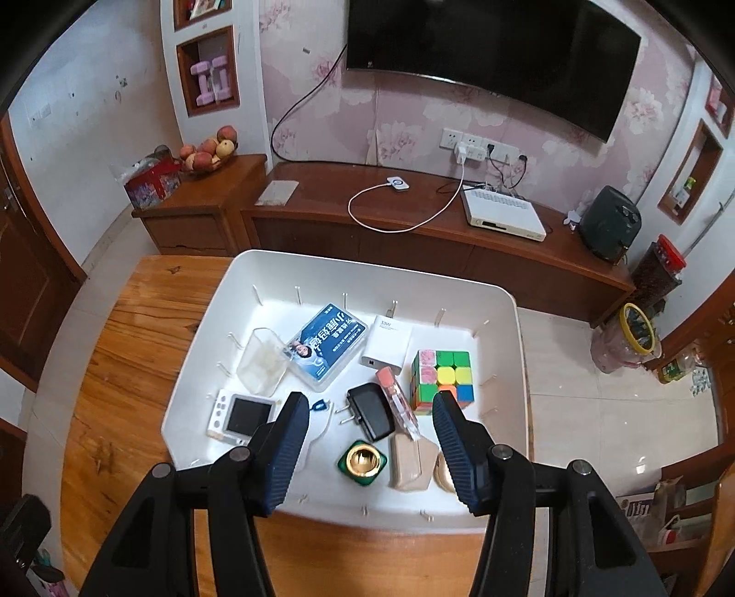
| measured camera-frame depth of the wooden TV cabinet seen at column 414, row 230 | 89.0 centimetres |
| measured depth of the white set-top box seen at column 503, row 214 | 90.1 centimetres |
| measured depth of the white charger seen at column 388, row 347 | 29.8 centimetres |
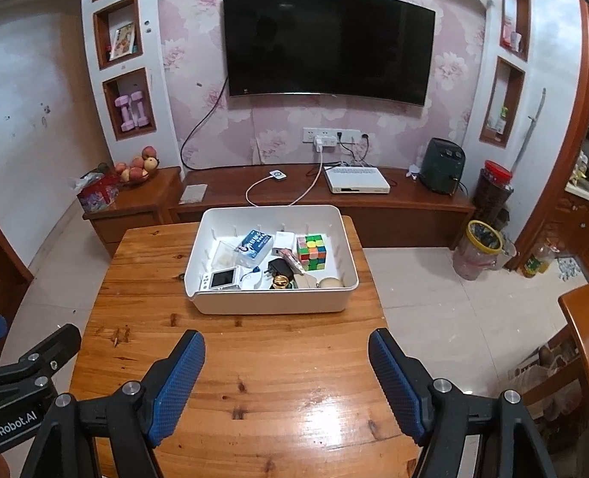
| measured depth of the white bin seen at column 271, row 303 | 44.2 centimetres |
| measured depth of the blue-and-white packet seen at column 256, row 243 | 57.0 centimetres |
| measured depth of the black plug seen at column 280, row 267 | 53.4 centimetres |
